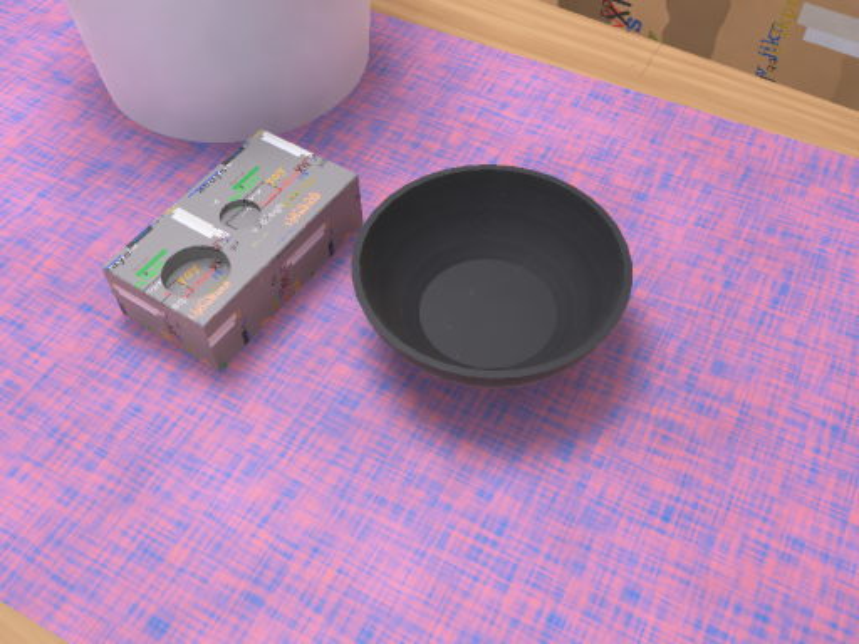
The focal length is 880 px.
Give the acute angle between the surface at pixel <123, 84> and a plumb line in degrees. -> 5°
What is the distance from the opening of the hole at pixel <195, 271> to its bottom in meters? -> 0.008 m
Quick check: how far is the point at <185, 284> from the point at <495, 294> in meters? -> 0.123 m
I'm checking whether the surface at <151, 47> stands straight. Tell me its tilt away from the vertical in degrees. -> 3°
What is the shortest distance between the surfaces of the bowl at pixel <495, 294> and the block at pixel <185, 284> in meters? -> 0.022 m
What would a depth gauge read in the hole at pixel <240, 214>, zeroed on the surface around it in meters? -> 0.004 m
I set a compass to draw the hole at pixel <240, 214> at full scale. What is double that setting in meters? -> 0.017 m
